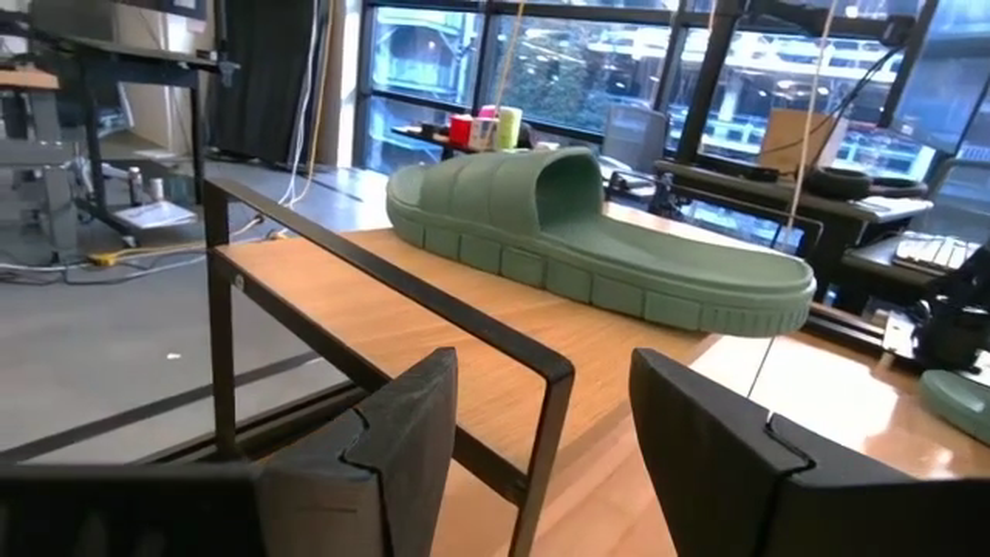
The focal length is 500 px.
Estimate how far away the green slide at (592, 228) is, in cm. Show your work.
Actual size: about 20.9 cm
Edges: (406, 168), (809, 298)
Size in the image = sqrt((809 - 406)^2 + (298 - 168)^2) = 423 px
Depth = focal length * actual size / size in the image = 500 * 20.9 / 423 = 24.7 cm
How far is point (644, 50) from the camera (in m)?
3.316
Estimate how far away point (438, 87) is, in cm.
426.0
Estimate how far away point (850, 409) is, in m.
0.487
